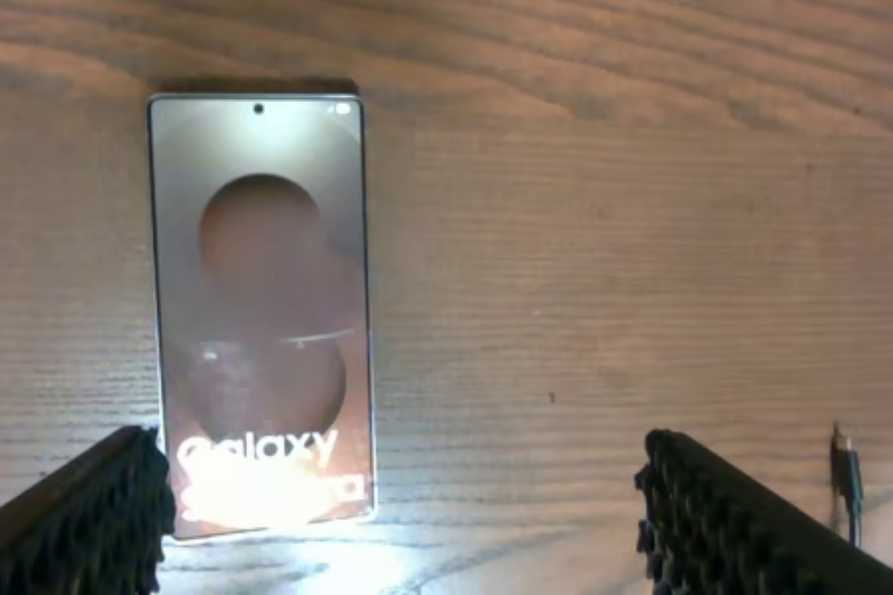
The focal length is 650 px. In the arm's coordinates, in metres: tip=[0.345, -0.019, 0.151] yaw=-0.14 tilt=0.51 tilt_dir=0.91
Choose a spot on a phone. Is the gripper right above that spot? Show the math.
Phone: pixel (259, 194)
Spot straight below the gripper: (309, 321)
Gap right in the image ≈ -0.019 m
Gap up in the image ≈ 0.047 m
Image right, in the arm's axes = (cos(yaw), sin(yaw)) = (cos(-0.14), sin(-0.14)) = (0.990, -0.140)
Image up, in the arm's axes = (-sin(yaw), cos(yaw)) = (0.140, 0.990)
Move = gap right * image right + gap up * image up = -0.019 * (0.990, -0.140) + 0.047 * (0.140, 0.990) = (-0.012, 0.049) m
Goal = tip + move = (0.345, -0.019) + (-0.012, 0.049) = (0.333, 0.030) m
Length of the move = sqrt((-0.012)^2 + 0.049^2) = 0.050 m
Lined up (within 0.02 m)? 0.050 >= 0.02, so no
